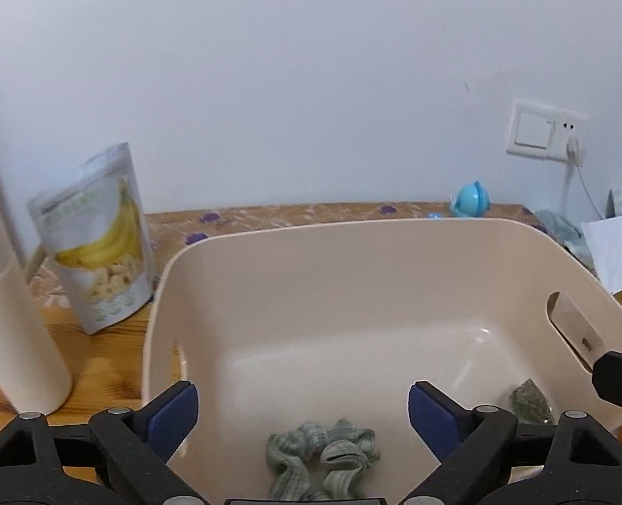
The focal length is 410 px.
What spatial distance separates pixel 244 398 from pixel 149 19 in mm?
434

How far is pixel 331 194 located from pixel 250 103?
0.173 meters

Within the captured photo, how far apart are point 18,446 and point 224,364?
0.806 ft

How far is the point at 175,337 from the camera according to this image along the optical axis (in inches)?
9.13

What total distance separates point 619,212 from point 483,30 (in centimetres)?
45.3

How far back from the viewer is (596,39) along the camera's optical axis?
1.553 feet

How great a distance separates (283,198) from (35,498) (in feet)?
1.743

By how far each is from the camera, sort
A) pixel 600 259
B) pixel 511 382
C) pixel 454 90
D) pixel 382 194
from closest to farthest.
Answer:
pixel 511 382
pixel 600 259
pixel 454 90
pixel 382 194

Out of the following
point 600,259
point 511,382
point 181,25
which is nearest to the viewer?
point 511,382

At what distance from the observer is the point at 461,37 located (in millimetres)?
470

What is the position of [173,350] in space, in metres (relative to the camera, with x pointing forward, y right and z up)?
(0.219, -0.079, -0.055)

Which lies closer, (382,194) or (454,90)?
(454,90)

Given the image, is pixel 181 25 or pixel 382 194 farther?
pixel 382 194

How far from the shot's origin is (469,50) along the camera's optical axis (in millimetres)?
481

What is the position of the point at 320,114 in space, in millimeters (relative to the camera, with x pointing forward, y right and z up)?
(509, 13, 179)

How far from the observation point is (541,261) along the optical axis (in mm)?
295

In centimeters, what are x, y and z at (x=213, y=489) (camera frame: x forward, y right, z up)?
(22.6, -6.3, -15.2)

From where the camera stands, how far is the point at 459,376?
12.34 inches

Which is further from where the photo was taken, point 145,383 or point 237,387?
point 237,387

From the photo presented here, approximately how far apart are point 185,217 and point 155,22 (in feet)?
0.862

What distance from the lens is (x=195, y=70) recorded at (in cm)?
45.3

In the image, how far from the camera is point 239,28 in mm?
434

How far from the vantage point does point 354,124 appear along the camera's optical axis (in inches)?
20.61
